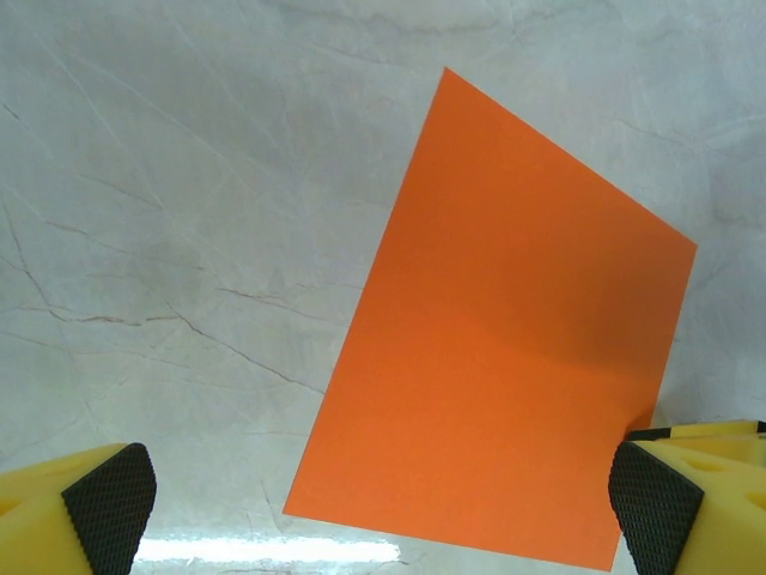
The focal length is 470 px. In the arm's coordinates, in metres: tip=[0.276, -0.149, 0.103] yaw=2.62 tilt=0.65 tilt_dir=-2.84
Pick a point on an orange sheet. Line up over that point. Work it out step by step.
Orange sheet: pixel (509, 340)
Spot straight below the gripper: (268, 390)
Gap right in the picture ≈ 0.110 m
Gap up in the picture ≈ 0.013 m
Picture right, in the arm's axes = (cos(yaw), sin(yaw)) = (cos(2.62), sin(2.62)) = (-0.867, 0.498)
Picture up, in the arm's axes = (-sin(yaw), cos(yaw)) = (-0.498, -0.867)
Move = gap right * picture right + gap up * picture up = 0.110 * (-0.867, 0.498) + 0.013 * (-0.498, -0.867) = (-0.102, 0.044) m
Target = tip + move = (0.276, -0.149) + (-0.102, 0.044) = (0.174, -0.105) m
Distance to move = sqrt((-0.102)^2 + 0.044^2) = 0.111 m
Already lined up (within 0.02 m)? 0.111 >= 0.02, so no
